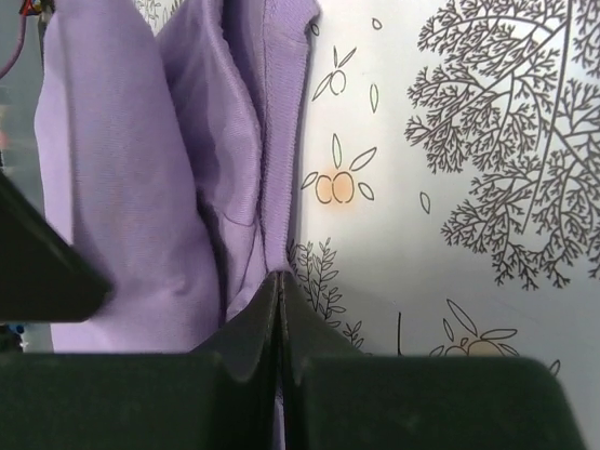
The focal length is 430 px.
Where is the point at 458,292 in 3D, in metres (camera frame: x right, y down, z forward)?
(0.039, 0.017, 0.105)

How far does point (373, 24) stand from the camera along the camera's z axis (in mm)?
117

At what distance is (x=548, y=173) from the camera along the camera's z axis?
88mm

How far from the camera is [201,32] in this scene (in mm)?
160

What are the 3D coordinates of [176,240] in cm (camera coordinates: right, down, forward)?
(-4.1, 0.5, 14.1)

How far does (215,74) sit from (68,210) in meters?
0.069

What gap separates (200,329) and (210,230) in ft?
0.121

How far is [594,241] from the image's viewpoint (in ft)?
0.274

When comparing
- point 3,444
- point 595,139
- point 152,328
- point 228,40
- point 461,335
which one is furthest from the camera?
point 228,40

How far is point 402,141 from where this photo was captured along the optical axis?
0.371 feet

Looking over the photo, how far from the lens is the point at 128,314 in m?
0.134

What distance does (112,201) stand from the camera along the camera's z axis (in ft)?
0.417

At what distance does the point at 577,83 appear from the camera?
3.27 inches

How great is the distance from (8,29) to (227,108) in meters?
0.570

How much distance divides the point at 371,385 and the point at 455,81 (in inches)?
3.47

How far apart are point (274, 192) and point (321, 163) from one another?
1.9 centimetres

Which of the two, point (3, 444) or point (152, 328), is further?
point (152, 328)

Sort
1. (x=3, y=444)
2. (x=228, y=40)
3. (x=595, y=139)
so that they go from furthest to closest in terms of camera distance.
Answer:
(x=228, y=40) > (x=595, y=139) > (x=3, y=444)

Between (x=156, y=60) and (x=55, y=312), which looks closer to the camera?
(x=55, y=312)

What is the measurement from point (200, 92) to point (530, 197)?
4.74 inches

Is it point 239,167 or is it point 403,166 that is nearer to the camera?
point 403,166

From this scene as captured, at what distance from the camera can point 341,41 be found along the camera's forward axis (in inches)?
4.94

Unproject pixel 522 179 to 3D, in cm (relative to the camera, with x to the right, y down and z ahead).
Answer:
(4.8, -1.0, 9.2)
